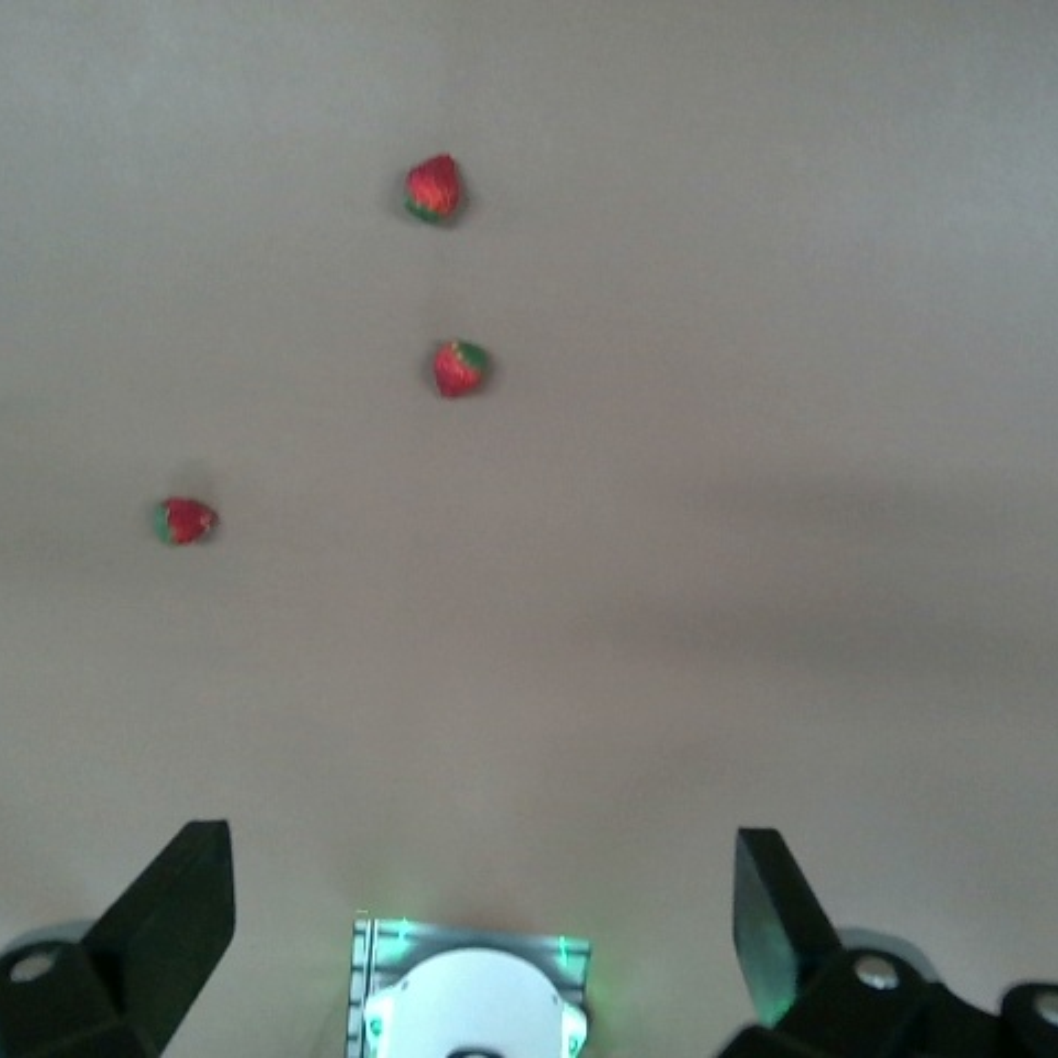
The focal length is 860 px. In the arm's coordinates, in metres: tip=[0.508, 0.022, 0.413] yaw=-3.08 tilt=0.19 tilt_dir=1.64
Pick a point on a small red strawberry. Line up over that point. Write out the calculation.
Small red strawberry: at (433, 186)
Going straight down, the gripper lands at: (522, 430)
Offset right in the image ~ -0.048 m
Offset up in the image ~ 0.147 m
Image right, in the arm's axes = (cos(yaw), sin(yaw)) = (cos(-3.08), sin(-3.08)) = (-0.998, -0.062)
Image up, in the arm's axes = (-sin(yaw), cos(yaw)) = (0.062, -0.998)
Move = offset right * image right + offset up * image up = -0.048 * (-0.998, -0.062) + 0.147 * (0.062, -0.998) = (0.057, -0.144) m
New position = tip + move = (0.508, 0.022) + (0.057, -0.144) = (0.565, -0.122) m
Length of the move = sqrt(0.057**2 + (-0.144)**2) = 0.155 m
Lined up already (within 0.02 m)? 0.155 >= 0.02, so no
